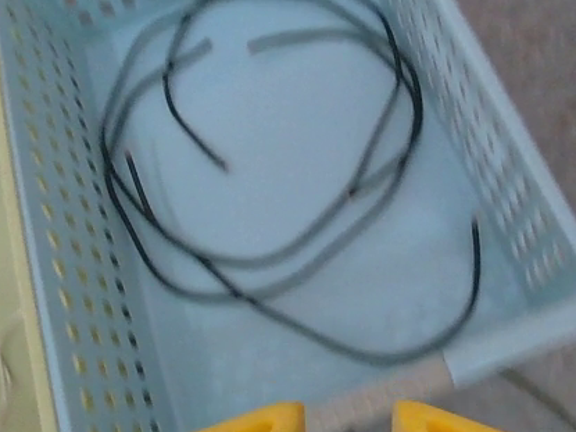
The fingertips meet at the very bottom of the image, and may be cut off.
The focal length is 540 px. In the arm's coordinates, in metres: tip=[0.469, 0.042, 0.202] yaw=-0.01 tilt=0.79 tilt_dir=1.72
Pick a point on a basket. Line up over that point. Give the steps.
Basket: at (150, 367)
Spot straight below the gripper: (411, 414)
Gap right in the image ≈ -0.130 m
Gap up in the image ≈ 0.023 m
Image right, in the arm's axes = (cos(yaw), sin(yaw)) = (cos(-0.01), sin(-0.01)) = (1.000, -0.010)
Image up, in the arm's axes = (-sin(yaw), cos(yaw)) = (0.010, 1.000)
Move = gap right * image right + gap up * image up = -0.130 * (1.000, -0.010) + 0.023 * (0.010, 1.000) = (-0.130, 0.024) m
New position = tip + move = (0.469, 0.042) + (-0.130, 0.024) = (0.339, 0.066) m
Length of the move = sqrt((-0.130)^2 + 0.024^2) = 0.132 m
Already lined up (within 0.02 m)? 0.132 >= 0.02, so no
